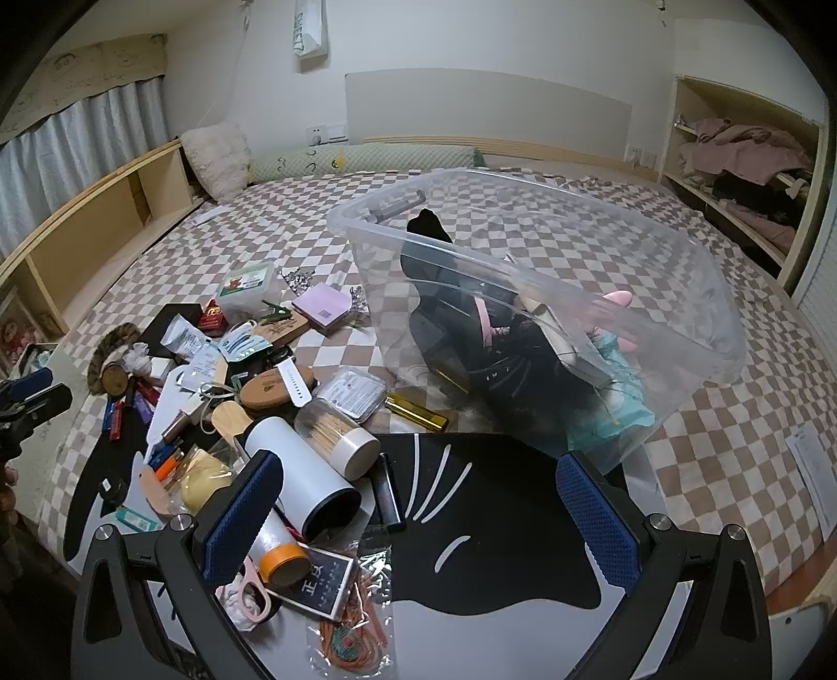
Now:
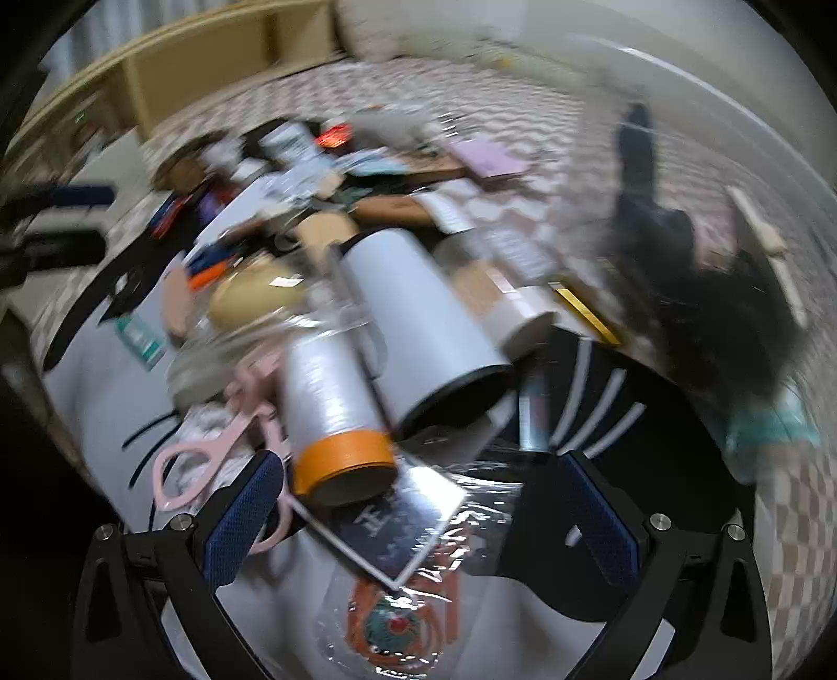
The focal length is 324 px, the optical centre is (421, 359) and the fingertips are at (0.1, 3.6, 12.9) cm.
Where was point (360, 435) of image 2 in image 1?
[283, 546]
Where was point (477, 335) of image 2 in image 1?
[329, 472]
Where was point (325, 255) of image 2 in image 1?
[234, 442]
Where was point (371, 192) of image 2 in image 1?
[248, 375]
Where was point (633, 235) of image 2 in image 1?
[440, 334]
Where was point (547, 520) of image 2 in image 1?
[417, 560]
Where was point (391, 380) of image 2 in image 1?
[289, 513]
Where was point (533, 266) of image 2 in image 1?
[367, 397]
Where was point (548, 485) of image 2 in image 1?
[410, 541]
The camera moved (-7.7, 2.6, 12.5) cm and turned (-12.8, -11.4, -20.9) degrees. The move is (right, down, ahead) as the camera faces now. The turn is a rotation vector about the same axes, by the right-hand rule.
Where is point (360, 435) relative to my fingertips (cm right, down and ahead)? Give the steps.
Same point in image 1: (283, 546)
Lens distortion: too large to triangulate
Depth by eye ≈ 12.0 cm
Right of the camera = (x − centre x) × depth / focal length = (360 − 421) × 12.0 / 324 = -2.3 cm
Down from the camera = (y − centre y) × depth / focal length = (435 − 359) × 12.0 / 324 = 2.8 cm
From the fingertips = (right, down, depth) − fingertips = (-2.3, 2.8, 12.0) − (0.1, 3.6, 12.9) = (-2.4, -0.8, -0.9) cm
Would closing now pinch that exact spot? maybe
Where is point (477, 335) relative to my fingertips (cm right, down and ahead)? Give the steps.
Same point in image 1: (329, 472)
Lens distortion: too large to triangulate
Depth by eye ≈ 15.6 cm
Right of the camera = (x − centre x) × depth / focal length = (477 − 421) × 15.6 / 324 = 2.7 cm
Down from the camera = (y − centre y) × depth / focal length = (335 − 359) × 15.6 / 324 = -1.2 cm
From the fingertips = (right, down, depth) − fingertips = (2.7, -1.2, 15.6) − (0.1, 3.6, 12.9) = (2.6, -4.8, 2.7) cm
Would closing now pinch that exact spot? no
